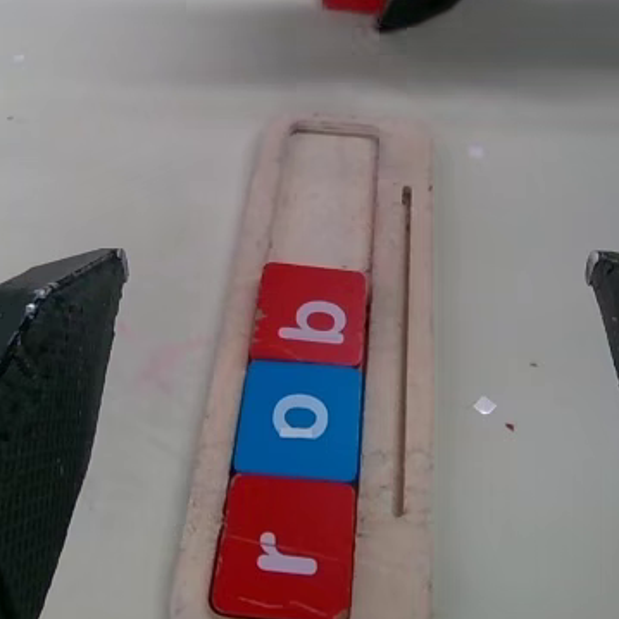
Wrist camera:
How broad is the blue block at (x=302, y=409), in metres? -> 0.031
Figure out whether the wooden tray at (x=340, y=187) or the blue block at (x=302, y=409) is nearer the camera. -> blue block
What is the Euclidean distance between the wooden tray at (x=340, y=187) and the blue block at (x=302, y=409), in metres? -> 0.078
